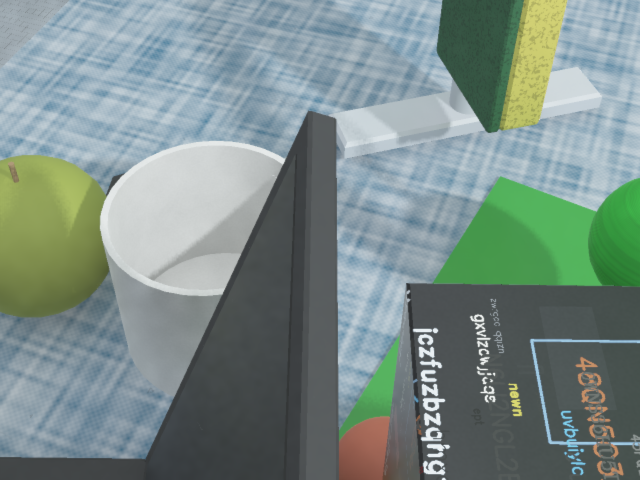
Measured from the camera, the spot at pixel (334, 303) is 20.1 cm away.
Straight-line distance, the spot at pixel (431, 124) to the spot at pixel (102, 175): 18.7 cm.
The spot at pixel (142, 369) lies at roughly 41.6 cm from the camera.
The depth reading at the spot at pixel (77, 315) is 44.4 cm.
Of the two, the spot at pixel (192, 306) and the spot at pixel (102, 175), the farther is the spot at pixel (102, 175).
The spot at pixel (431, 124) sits 52.2 cm from the camera.
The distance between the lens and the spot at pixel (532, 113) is 45.0 cm.
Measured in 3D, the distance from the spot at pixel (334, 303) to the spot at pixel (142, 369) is 23.4 cm.
